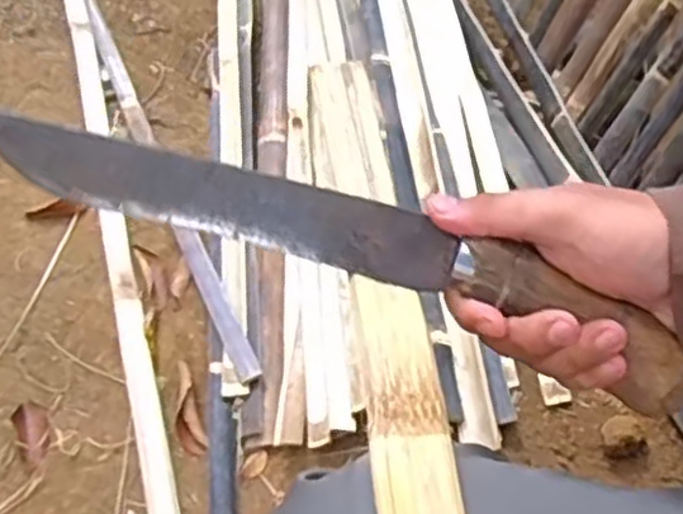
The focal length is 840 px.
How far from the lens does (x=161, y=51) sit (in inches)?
53.78

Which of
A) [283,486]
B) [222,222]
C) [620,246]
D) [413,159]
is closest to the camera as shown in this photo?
[620,246]

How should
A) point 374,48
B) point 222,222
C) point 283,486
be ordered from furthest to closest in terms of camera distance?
point 374,48 > point 283,486 > point 222,222

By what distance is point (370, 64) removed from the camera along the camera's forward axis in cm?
128.5

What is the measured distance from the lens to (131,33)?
138.2cm

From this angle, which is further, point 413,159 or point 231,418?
point 413,159

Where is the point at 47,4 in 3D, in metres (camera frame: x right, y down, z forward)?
(-0.484, -0.415, 1.420)

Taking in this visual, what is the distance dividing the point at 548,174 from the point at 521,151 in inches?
2.72

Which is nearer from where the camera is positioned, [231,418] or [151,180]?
[151,180]

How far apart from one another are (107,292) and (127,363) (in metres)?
0.105

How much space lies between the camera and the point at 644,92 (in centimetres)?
103.3

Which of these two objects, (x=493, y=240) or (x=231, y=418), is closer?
(x=493, y=240)

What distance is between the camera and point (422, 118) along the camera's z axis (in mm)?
1193

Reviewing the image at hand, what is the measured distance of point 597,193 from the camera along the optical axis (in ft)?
1.248

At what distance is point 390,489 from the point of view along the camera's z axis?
34.2 centimetres

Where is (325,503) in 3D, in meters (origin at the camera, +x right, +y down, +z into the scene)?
(-0.007, 0.109, 0.369)

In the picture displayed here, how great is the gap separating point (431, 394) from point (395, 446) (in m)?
0.030

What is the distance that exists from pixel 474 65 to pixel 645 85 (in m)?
0.308

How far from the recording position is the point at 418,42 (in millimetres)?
1286

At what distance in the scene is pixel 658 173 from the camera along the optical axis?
1.003m

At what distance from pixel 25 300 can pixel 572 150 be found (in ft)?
2.411

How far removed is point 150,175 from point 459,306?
0.531ft

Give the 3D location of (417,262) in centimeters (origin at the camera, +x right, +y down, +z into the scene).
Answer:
(3.7, 0.3, 40.0)
